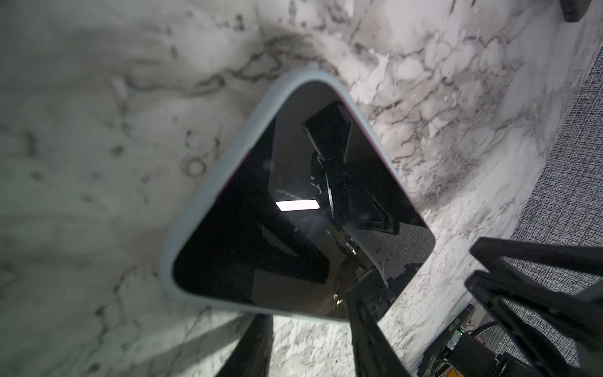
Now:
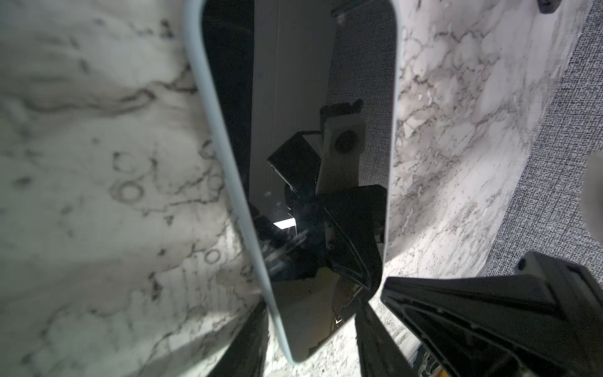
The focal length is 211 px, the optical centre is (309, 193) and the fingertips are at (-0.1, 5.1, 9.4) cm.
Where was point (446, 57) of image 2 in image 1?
[472, 60]
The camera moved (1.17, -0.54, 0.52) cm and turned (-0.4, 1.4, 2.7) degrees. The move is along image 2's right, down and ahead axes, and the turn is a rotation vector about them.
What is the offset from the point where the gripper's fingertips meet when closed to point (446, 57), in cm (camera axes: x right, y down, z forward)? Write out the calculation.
In image 1: (472, 60)
Lens distortion: small, but non-square pixels can throw off triangulation
Estimated depth ≈ 12.6 cm
Right of the camera ≈ 8.1 cm
Down from the camera ≈ -7.6 cm
Offset = (right, down, depth) − fingertips = (8.1, -7.6, 12.6) − (-0.1, 5.1, 9.4) = (8.2, -12.7, 3.2) cm
Between the fingers? no
